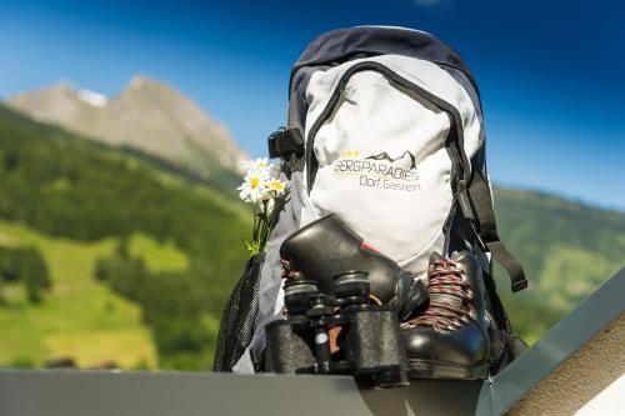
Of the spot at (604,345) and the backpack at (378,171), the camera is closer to the spot at (604,345).
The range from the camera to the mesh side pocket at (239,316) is 6.3 ft.
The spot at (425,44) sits 6.6 ft from the camera.
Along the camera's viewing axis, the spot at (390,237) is 5.6 ft out.
